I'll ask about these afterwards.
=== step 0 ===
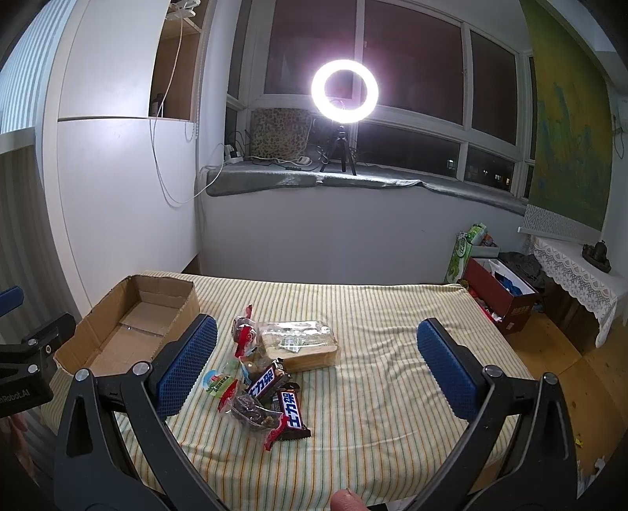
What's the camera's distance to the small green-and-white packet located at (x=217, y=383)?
24.9 cm
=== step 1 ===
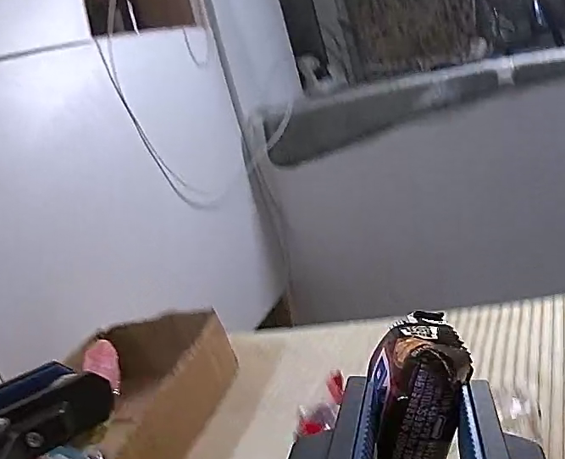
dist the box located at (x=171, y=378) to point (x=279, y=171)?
59.0 cm
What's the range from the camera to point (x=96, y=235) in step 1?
60.8 cm
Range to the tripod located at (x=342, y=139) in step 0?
86.3 cm
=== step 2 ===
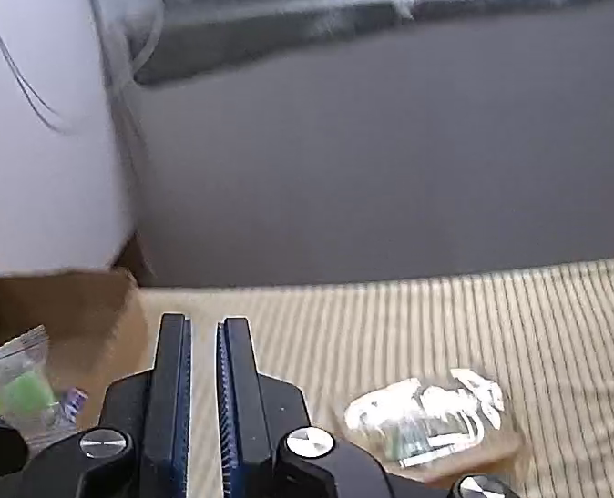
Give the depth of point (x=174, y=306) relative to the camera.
49.0 cm
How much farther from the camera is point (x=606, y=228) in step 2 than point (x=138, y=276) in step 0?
52.2 cm
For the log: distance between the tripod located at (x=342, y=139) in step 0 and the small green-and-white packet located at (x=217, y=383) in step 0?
87.8 cm
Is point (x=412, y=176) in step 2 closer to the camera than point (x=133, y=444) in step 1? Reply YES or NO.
NO
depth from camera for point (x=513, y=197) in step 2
87.6 cm
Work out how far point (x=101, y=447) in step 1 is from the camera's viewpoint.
42.1 cm
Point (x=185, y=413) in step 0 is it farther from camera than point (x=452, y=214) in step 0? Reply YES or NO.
NO
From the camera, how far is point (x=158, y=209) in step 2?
92.8 cm
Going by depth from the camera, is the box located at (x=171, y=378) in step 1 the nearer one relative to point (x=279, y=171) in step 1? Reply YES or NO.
YES
